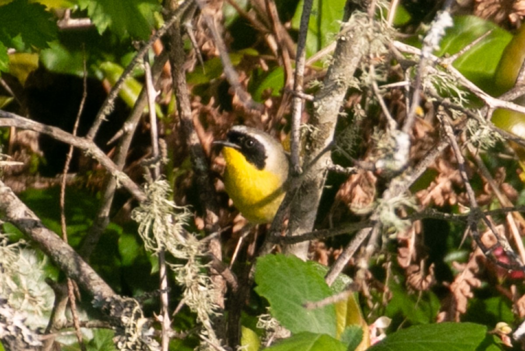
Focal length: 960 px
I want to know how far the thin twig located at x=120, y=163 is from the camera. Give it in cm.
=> approx. 54.0 cm
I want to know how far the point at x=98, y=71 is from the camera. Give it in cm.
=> approx. 59.6 cm
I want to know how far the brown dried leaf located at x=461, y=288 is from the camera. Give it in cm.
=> approx. 56.7 cm
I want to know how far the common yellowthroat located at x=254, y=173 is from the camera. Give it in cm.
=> approx. 67.0 cm
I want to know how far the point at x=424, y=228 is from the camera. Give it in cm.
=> approx. 59.4 cm
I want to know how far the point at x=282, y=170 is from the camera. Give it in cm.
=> approx. 68.1 cm
